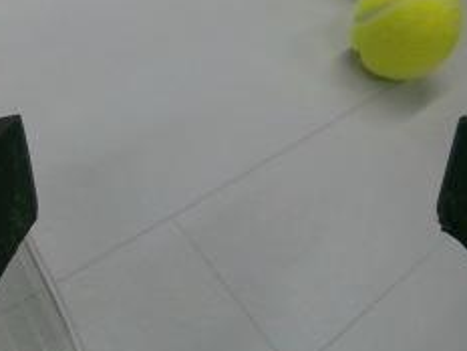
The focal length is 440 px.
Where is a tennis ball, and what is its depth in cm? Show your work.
Position in the image: (409, 15)
Edges: (353, 25), (461, 25)
Apparent size = 461 − 353 = 108 px
Physical size ≈ 6.2 cm
Depth = focal length × physical size / apparent size = 440 × 6.2 / 108 = 25.3 cm
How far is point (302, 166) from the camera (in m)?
0.249
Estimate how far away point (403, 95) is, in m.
0.293
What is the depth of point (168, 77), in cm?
27.9
